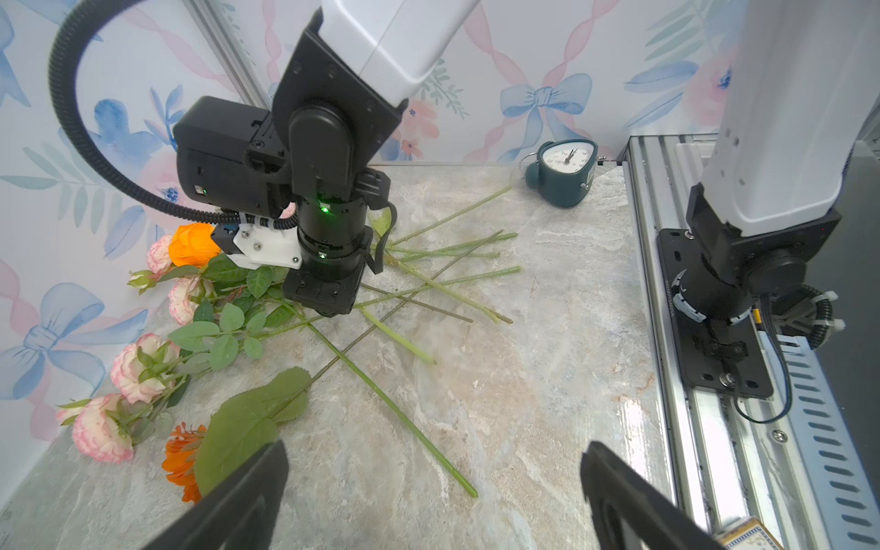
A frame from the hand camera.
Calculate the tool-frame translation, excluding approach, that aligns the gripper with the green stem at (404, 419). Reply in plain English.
It's 0.031 m left and 0.186 m down in the gripper's frame.
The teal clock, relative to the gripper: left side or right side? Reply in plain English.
Pretty sure it's right.
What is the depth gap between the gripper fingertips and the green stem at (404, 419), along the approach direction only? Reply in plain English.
About 0.170 m along the axis.
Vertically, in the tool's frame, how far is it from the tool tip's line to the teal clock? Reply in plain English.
Roughly 0.021 m up.
